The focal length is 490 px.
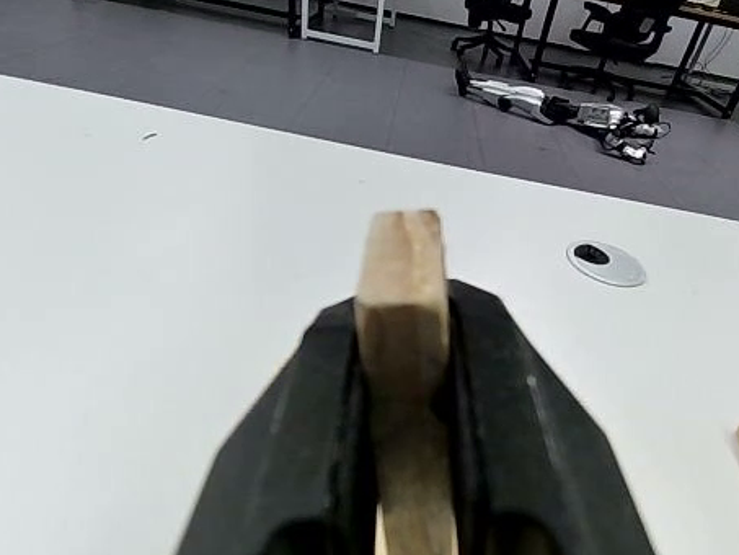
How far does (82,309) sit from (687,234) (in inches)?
19.50

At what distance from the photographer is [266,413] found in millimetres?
62

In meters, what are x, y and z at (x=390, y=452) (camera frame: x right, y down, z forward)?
(0.003, 0.027, 0.074)

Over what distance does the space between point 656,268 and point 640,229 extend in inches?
2.37

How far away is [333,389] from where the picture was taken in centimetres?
6.4

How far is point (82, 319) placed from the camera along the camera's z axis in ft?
0.880

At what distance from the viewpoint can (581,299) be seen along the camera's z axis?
0.357 metres

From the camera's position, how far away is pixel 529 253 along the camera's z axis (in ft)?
1.295

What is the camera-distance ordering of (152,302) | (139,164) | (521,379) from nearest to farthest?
(521,379), (152,302), (139,164)

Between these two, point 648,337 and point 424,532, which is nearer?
point 424,532

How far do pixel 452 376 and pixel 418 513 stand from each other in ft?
0.091

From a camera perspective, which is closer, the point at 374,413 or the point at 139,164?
the point at 374,413

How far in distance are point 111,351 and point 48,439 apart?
0.053m

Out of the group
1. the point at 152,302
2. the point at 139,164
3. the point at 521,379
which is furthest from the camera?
the point at 139,164

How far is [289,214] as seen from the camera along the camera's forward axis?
15.27 inches

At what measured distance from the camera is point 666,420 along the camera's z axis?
0.275 metres

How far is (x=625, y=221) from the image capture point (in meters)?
0.462

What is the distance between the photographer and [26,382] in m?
0.231

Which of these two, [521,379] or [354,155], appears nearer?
[521,379]

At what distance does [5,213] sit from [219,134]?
0.200m

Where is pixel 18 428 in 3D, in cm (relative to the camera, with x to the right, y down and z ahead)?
(-14.9, 6.4, 21.2)

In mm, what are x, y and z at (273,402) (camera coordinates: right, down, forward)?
(-12, 16, 63)

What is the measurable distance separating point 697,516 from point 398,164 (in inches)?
14.55
